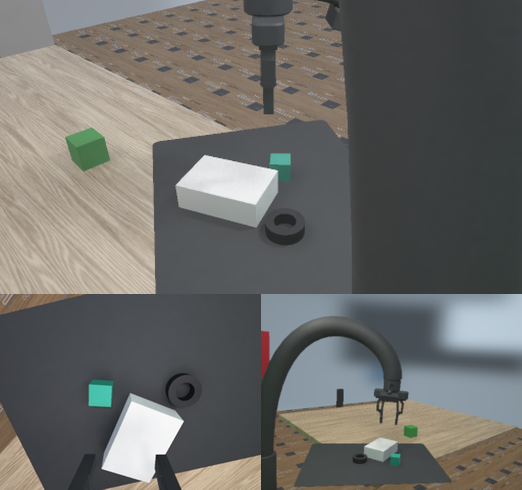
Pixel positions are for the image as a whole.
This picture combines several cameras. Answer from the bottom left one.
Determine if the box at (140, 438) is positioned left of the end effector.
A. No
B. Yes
A
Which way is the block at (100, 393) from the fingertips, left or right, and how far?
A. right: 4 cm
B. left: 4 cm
B
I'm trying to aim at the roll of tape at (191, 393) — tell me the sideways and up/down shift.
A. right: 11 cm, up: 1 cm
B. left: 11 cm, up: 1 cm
A
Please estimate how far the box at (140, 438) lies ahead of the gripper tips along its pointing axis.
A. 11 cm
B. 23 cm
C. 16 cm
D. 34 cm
A
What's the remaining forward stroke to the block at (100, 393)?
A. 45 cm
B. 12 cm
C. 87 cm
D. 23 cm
B
